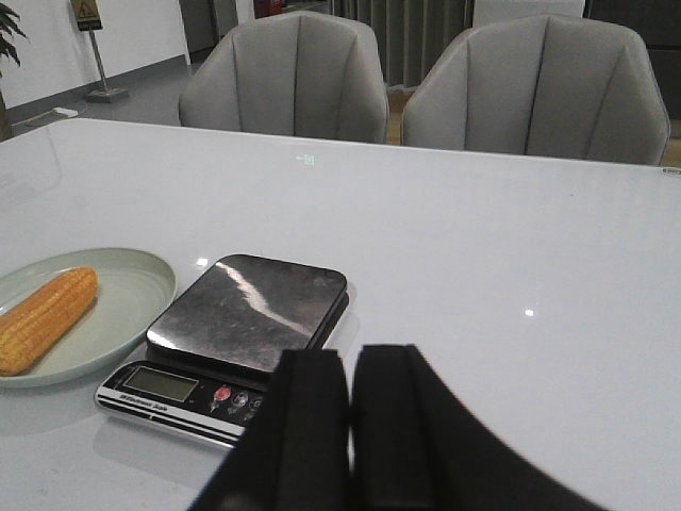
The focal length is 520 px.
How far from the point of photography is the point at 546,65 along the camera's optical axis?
1.049 m

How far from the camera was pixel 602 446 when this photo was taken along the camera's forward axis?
36.6 centimetres

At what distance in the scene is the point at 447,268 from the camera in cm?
56.0

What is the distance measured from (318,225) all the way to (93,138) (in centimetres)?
55.0

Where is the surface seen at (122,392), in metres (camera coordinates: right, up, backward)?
(-0.160, -0.111, -0.394)

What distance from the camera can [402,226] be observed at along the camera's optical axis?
64.5 centimetres

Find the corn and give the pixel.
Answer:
(45, 316)

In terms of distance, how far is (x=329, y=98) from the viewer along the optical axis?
3.882ft

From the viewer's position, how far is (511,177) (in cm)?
76.1

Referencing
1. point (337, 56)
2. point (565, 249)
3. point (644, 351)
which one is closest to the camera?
point (644, 351)

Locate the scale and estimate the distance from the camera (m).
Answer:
(239,318), 0.438 m

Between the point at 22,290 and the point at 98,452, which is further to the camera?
the point at 22,290

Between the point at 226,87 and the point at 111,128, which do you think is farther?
the point at 226,87

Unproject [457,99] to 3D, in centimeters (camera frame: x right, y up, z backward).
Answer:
(24.7, 29.6, -108.5)

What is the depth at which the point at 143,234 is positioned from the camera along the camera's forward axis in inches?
25.46

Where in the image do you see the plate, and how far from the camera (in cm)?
(132, 302), 51.7 cm

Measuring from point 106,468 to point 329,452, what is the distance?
348mm

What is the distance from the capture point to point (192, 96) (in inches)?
46.68

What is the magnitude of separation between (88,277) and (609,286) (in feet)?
1.666

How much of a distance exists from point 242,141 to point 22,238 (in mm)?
401
